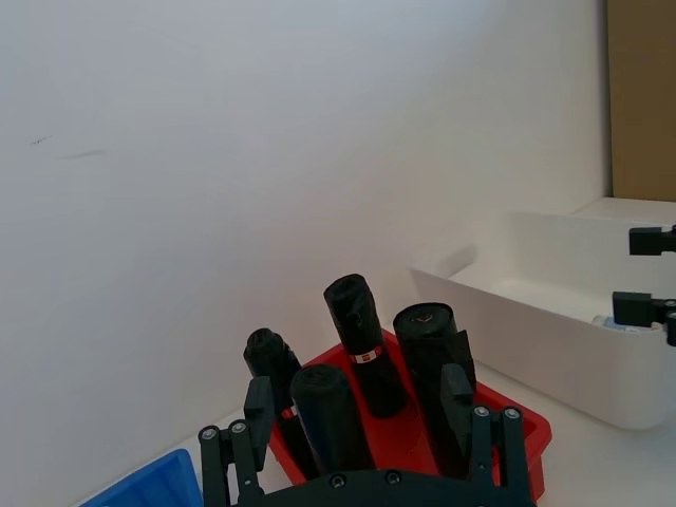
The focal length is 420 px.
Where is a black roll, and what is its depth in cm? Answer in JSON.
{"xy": [349, 296], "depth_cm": 39.1}
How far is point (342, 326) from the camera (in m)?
0.399
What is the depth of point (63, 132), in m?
0.399
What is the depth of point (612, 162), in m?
0.818
